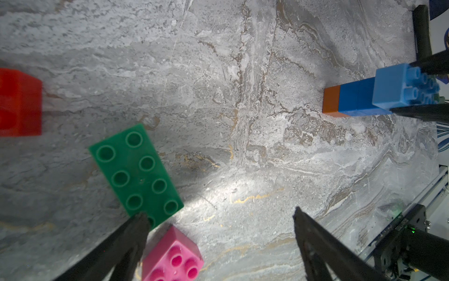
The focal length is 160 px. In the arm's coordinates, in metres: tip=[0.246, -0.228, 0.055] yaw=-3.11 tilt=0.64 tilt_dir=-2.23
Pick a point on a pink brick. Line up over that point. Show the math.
Pink brick: at (173, 261)
Spot straight below the gripper: (198, 195)
Error right in the picture: about -0.023 m
Error up in the picture: about -0.035 m
Picture right, in the arm's axes = (cos(yaw), sin(yaw)) = (cos(-3.11), sin(-3.11)) = (-1.000, -0.032)
Picture up, in the arm's axes = (-sin(yaw), cos(yaw)) = (0.032, -1.000)
Move = error right * picture right + error up * picture up = -0.023 * (-1.000, -0.032) + (-0.035) * (0.032, -1.000) = (0.022, 0.036) m
Goal = tip + move = (0.246, -0.228) + (0.022, 0.036) = (0.268, -0.192) m
Length of the move = sqrt(0.022^2 + 0.036^2) = 0.042 m
Already lined up (within 0.02 m)? 0.042 >= 0.02, so no
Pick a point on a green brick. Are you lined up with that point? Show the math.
Green brick: at (125, 155)
Spot straight below the gripper: (198, 195)
Error right in the picture: about -0.053 m
Error up in the picture: about 0.038 m
Picture right, in the arm's axes = (cos(yaw), sin(yaw)) = (cos(-3.11), sin(-3.11)) = (-1.000, -0.032)
Picture up, in the arm's axes = (-sin(yaw), cos(yaw)) = (0.032, -1.000)
Move = error right * picture right + error up * picture up = -0.053 * (-1.000, -0.032) + 0.038 * (0.032, -1.000) = (0.054, -0.036) m
Goal = tip + move = (0.246, -0.228) + (0.054, -0.036) = (0.300, -0.264) m
Length of the move = sqrt(0.054^2 + (-0.036)^2) = 0.065 m
Lined up (within 0.02 m)? 0.065 >= 0.02, so no
